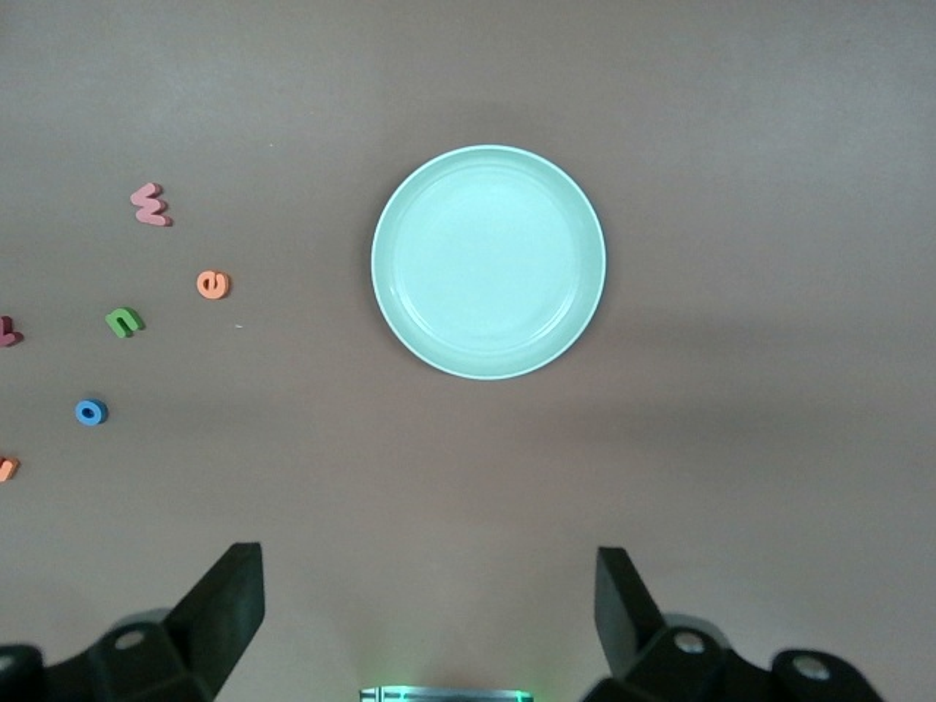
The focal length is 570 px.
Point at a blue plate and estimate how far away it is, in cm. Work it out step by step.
Position in the image: (489, 252)
Endpoints: (406, 179), (571, 344)
Size in pixels = √((571 − 406)² + (344 − 179)²) = 233 px
Actual size ≈ 19.8 cm
Distance from the camera = focal length × actual size ÷ size in pixels = 570 × 19.8 ÷ 233 = 48.4 cm
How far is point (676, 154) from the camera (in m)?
0.476
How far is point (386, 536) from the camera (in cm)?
57.8
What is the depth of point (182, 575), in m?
0.595
